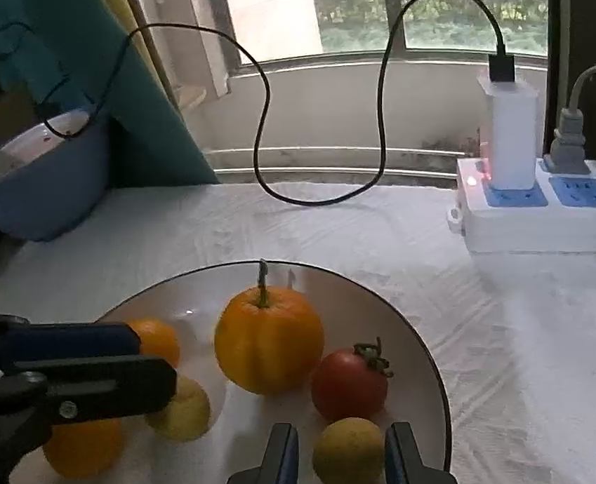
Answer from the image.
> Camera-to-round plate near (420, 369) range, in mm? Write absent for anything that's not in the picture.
Roughly 136 mm.
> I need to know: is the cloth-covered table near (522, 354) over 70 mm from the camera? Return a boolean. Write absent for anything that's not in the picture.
true
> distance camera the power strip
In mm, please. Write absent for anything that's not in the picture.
Roughly 199 mm from the viewpoint.
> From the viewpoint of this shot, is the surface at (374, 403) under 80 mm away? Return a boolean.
false
